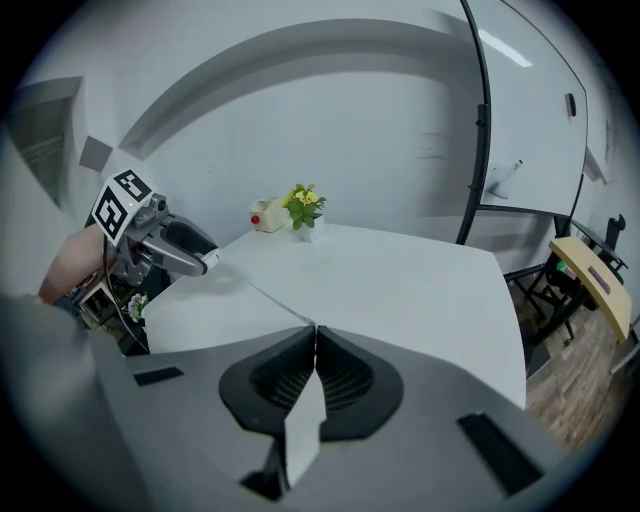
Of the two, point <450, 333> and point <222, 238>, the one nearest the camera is point <450, 333>.
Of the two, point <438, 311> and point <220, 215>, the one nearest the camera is point <438, 311>.
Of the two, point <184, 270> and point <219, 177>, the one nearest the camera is point <184, 270>.
